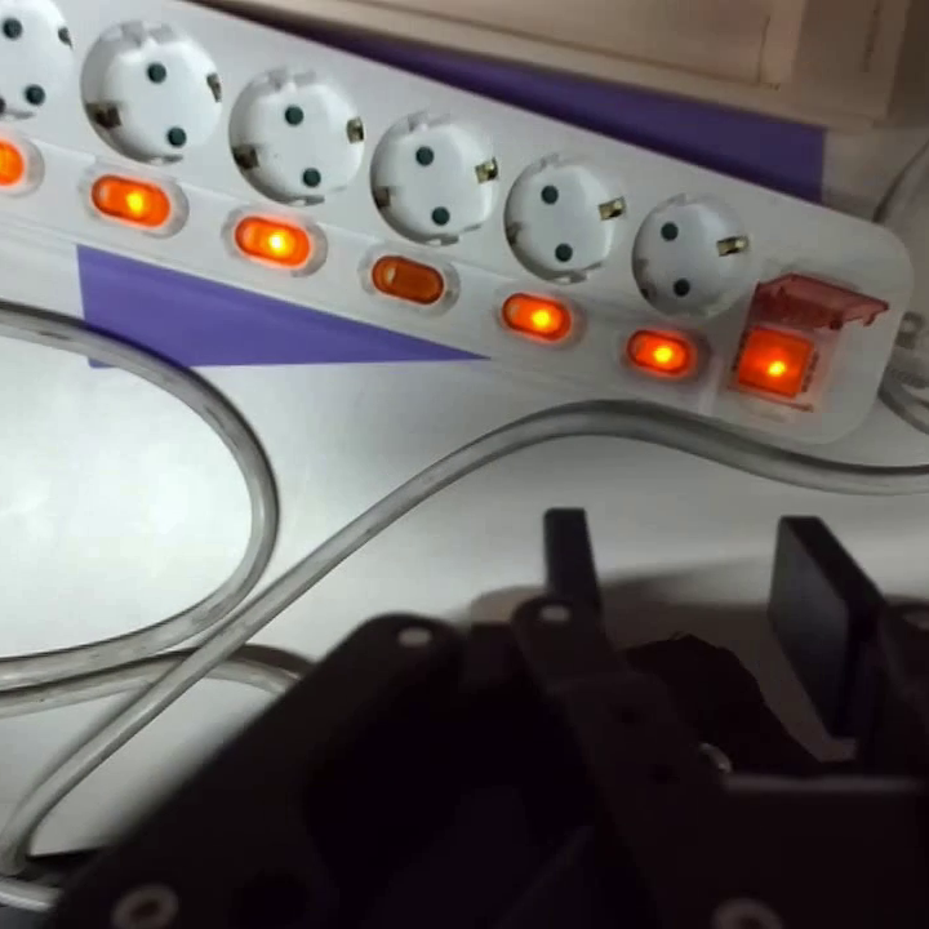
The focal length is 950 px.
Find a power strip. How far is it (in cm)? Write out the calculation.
Pixel: (199, 143)
Endpoints: (348, 318), (419, 79)
Apparent span = sqrt((419 - 348)**2 + (318 - 79)**2) = 249 px
Actual span ~ 7.4 cm
Distance = focal length * actual span / apparent span = 950 * 7.4 / 249 = 28.2 cm
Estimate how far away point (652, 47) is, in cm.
32.1
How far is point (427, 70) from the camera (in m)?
0.31
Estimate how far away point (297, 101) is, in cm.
29.3
